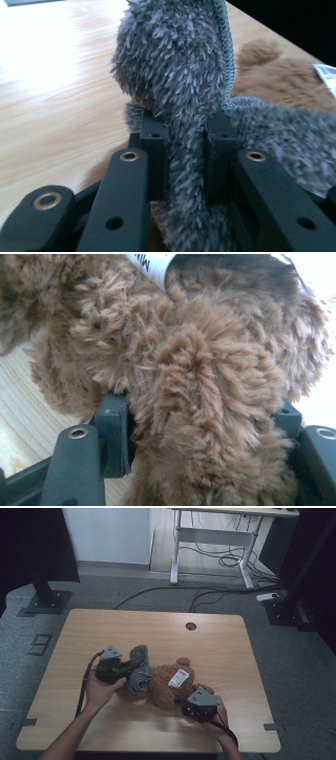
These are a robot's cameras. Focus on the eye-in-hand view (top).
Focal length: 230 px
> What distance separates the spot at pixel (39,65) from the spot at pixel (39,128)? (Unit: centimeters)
10.2 cm
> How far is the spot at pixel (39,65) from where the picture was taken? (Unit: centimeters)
28.8 cm
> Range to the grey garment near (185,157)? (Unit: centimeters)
9.4 cm
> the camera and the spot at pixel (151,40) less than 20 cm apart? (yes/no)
Yes
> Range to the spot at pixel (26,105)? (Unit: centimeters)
24.8 cm
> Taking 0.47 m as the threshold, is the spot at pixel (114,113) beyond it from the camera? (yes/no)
No
